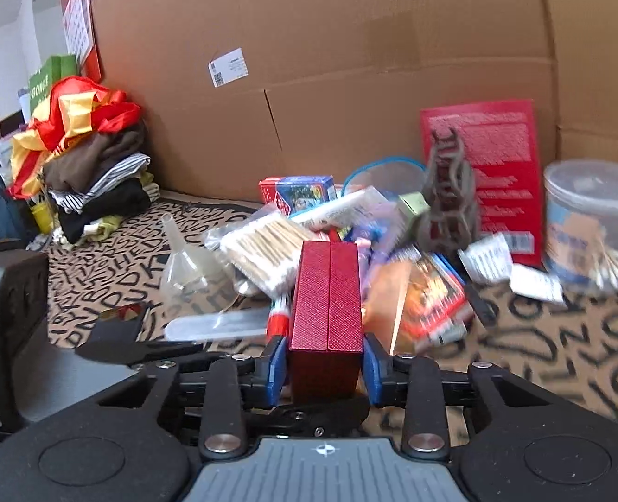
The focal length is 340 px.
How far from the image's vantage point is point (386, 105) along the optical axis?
0.329 m

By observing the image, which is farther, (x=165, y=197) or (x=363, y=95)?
(x=165, y=197)

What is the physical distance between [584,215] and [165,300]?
0.377 metres

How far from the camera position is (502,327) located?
215mm

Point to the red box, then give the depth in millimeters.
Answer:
(325, 310), 132 millimeters

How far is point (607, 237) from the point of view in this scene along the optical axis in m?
0.178

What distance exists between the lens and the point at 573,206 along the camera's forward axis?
18.9 cm

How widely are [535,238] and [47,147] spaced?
96.2cm

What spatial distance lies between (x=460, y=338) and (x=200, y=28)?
19.95 inches

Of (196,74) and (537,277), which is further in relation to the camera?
(196,74)

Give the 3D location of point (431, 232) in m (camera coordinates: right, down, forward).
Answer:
(0.093, -0.014, 0.251)

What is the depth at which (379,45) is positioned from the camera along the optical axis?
0.971 feet

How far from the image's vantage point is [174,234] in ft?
1.018

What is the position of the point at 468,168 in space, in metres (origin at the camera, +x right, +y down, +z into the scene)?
(0.124, -0.065, 0.246)

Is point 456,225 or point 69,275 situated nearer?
point 456,225

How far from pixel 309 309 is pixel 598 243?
214mm

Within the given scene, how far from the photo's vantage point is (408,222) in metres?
0.268

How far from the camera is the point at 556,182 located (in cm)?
20.7
